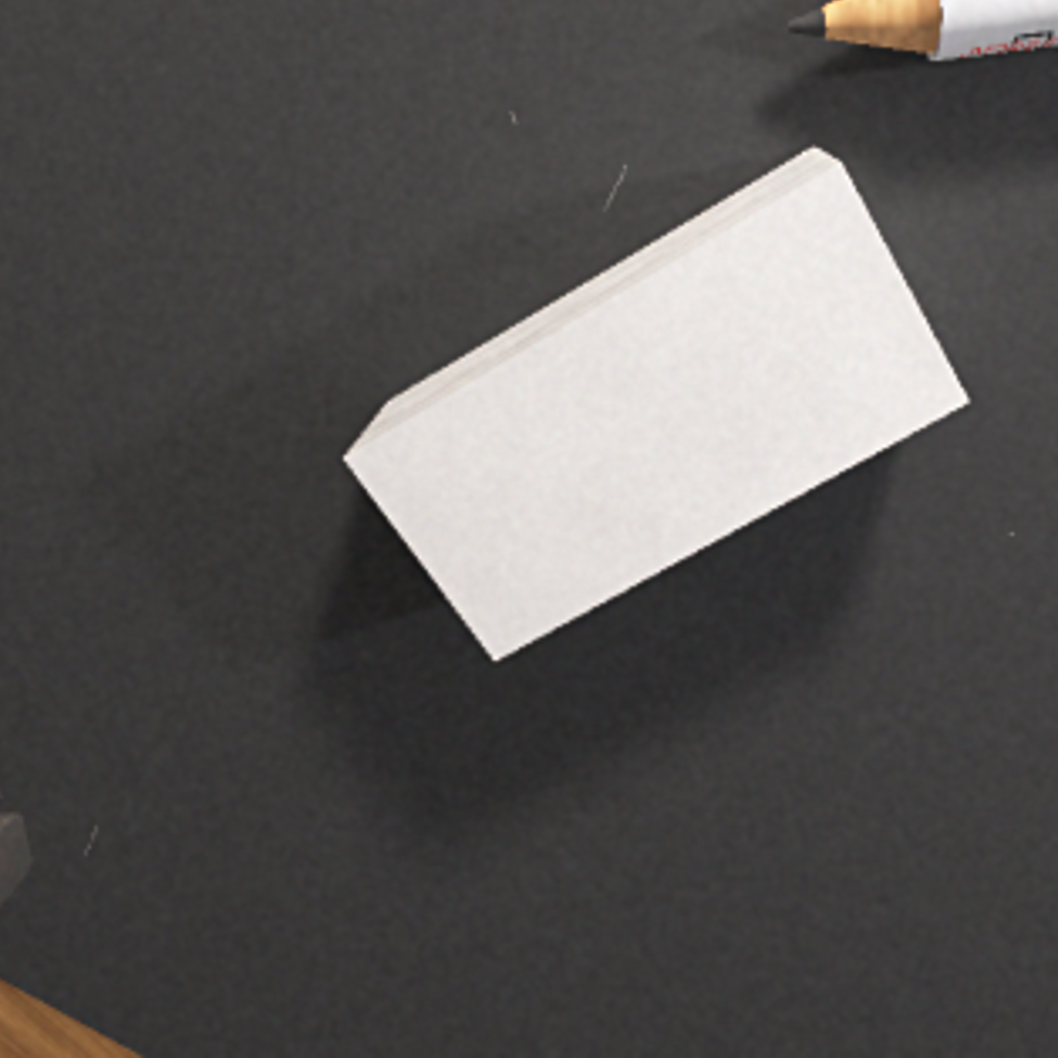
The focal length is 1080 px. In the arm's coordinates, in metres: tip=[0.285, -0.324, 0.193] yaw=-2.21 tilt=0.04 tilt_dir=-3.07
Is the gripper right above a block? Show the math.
Block: pixel (658, 406)
Going straight down, the gripper lands at: (615, 427)
Error right in the picture ≈ 0.008 m
Error up in the picture ≈ 0.004 m
Picture right, in the arm's axes = (cos(yaw), sin(yaw)) = (cos(-2.21), sin(-2.21)) = (-0.597, -0.803)
Picture up, in the arm's axes = (-sin(yaw), cos(yaw)) = (0.803, -0.597)
Move = error right × picture right + error up × picture up = 0.008 × (-0.597, -0.803) + 0.004 × (0.803, -0.597) = (-0.002, -0.009) m
Goal = tip + move = (0.285, -0.324) + (-0.002, -0.009) = (0.283, -0.333) m
Distance to move = √((-0.002)² + (-0.009)²) = 0.009 m
Lined up (within 0.02 m)? 0.009 < 0.02, so yes
